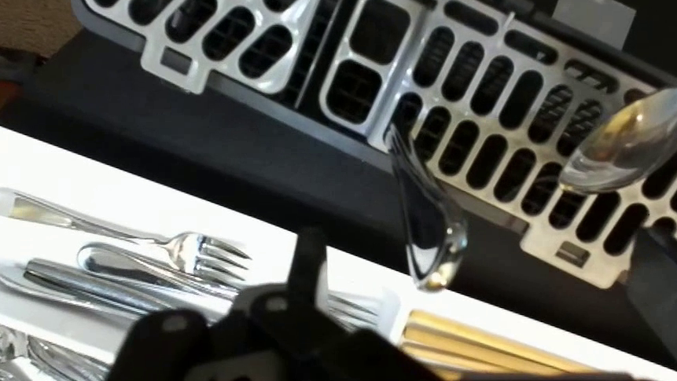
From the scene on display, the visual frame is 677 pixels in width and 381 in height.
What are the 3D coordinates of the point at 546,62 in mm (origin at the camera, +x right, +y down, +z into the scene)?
(77, -48, 209)

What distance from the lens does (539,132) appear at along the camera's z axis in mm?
219

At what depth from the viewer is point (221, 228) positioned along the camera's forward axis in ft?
1.108

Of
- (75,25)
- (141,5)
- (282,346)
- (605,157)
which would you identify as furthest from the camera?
(75,25)

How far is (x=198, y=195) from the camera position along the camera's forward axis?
14.34 inches

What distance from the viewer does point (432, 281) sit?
0.467 ft

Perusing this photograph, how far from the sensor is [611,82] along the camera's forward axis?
0.208 m

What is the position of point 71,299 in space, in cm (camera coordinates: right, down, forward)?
(-15.8, 6.5, 35.2)

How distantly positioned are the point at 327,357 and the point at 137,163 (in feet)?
0.994

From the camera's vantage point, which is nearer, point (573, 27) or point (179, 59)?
point (573, 27)

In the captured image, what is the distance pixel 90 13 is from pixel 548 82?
0.588 feet

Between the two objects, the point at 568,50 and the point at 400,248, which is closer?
the point at 568,50

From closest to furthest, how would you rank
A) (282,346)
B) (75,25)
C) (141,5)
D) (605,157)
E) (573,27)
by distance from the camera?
(282,346)
(605,157)
(573,27)
(141,5)
(75,25)

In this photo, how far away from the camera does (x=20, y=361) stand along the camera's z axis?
1.179 feet

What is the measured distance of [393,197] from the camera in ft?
1.172

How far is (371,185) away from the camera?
1.174ft

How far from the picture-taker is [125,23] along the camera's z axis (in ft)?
0.763

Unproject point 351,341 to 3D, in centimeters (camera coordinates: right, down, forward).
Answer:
(0.2, 2.5, 9.6)

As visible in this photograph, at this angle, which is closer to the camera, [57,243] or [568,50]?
[568,50]

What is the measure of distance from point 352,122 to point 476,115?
0.050m

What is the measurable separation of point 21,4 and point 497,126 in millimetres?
1171

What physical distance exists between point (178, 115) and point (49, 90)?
8.0 centimetres

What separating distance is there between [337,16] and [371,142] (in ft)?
0.165
